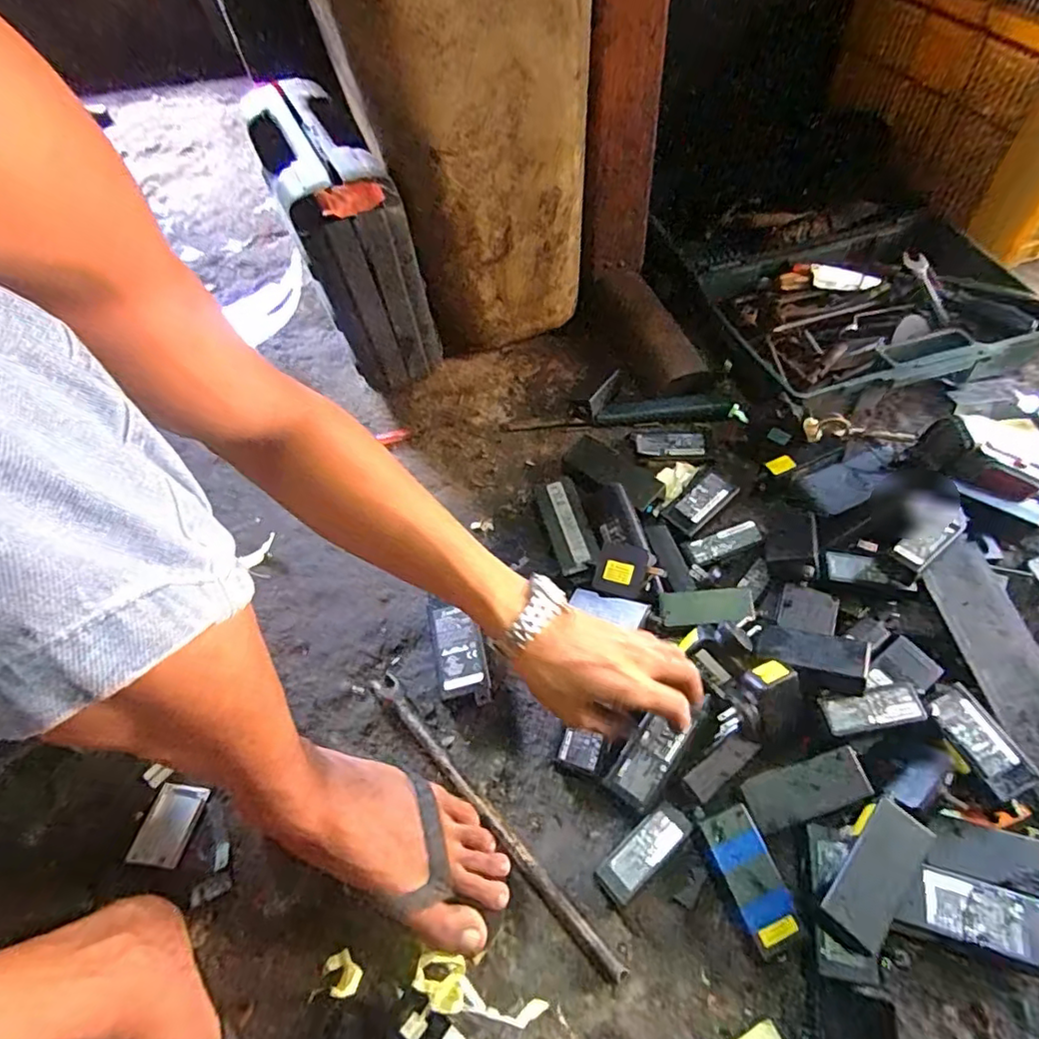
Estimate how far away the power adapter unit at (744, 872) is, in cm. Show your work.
Opposite edges: (715, 814), (783, 949)
Actual size ≈ 12.4 cm
Apparent size = sqrt((783 - 715)^2 + (949 - 814)^2) = 151 px
Focal length ≈ 580 px
Depth = focal length * actual size / apparent size = 580 * 12.4 / 151 = 47.6 cm
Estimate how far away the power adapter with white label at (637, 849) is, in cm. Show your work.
Opposite edges: (682, 812), (606, 895)
Actual size ≈ 9.4 cm
Apparent size = sqrt((682 - 606)^2 + (895 - 812)^2) = 113 px
Depth = focal length * actual size / apparent size = 580 * 9.4 / 113 = 48.2 cm
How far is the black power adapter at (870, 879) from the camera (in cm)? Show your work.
Opposite edges: (908, 813), (844, 944)
Actual size ≈ 11.3 cm
Apparent size = sqrt((908 - 844)^2 + (944 - 813)^2) = 146 px
Depth = focal length * actual size / apparent size = 580 * 11.3 / 146 = 44.9 cm
